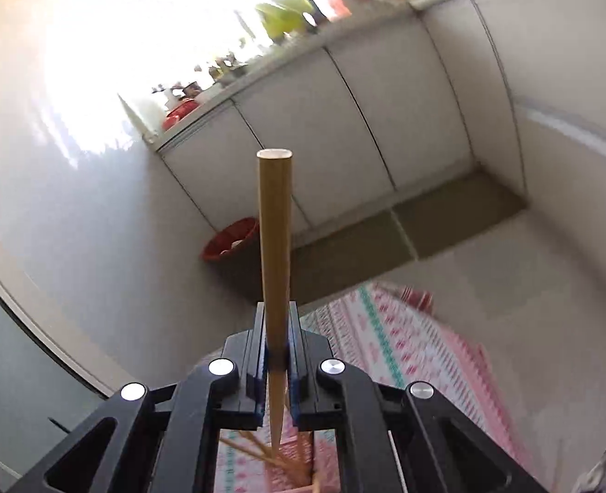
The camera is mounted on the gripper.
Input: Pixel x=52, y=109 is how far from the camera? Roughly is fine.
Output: I'd say 54 cm.
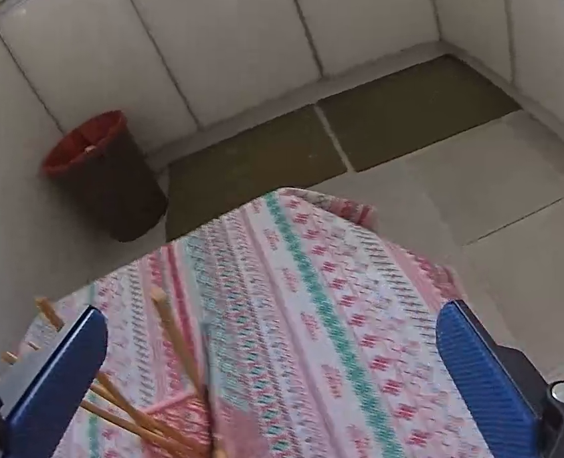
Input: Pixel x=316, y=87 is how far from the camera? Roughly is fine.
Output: I'd say 117 cm.
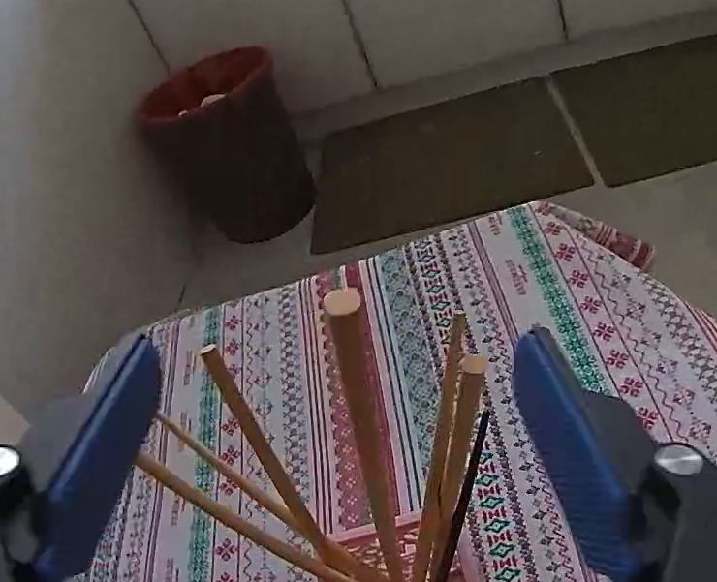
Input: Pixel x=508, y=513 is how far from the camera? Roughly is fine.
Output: I'd say 36 cm.
